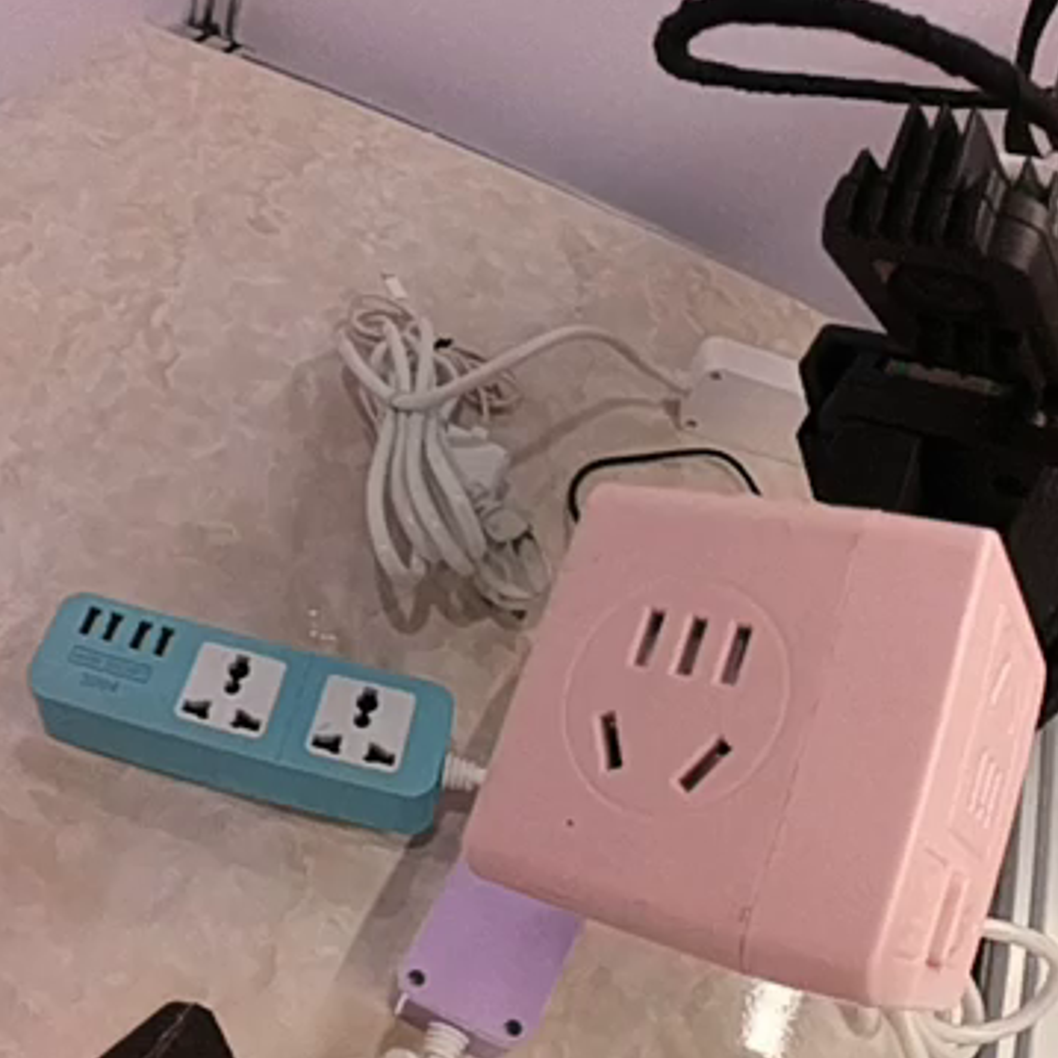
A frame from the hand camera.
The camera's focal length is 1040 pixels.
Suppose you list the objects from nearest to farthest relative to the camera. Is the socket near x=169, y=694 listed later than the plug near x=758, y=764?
yes
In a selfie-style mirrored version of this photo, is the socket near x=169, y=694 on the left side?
no
